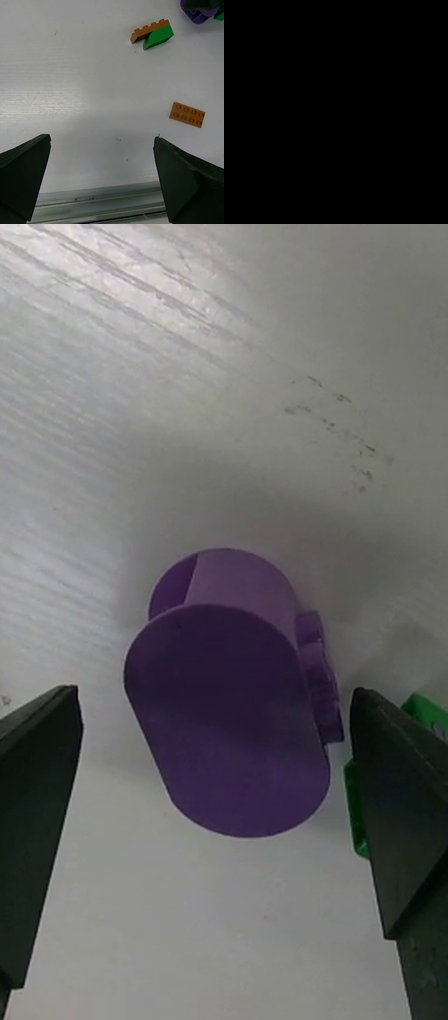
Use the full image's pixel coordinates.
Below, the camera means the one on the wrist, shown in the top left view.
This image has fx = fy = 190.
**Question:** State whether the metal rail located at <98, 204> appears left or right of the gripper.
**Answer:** Left

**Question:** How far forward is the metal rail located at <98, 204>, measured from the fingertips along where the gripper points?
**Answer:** 0.7 inches

